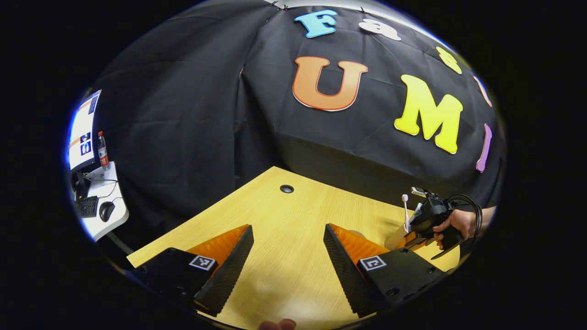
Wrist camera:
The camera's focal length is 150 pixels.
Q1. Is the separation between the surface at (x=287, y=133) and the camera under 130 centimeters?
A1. Yep

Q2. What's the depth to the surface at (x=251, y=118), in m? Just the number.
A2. 0.635

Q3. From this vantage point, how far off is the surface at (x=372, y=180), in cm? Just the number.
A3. 55.5

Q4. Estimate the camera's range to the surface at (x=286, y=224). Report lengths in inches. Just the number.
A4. 14.7

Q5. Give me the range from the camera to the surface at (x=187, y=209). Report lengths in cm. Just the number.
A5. 64.3

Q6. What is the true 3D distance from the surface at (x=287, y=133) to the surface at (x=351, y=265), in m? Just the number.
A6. 0.601

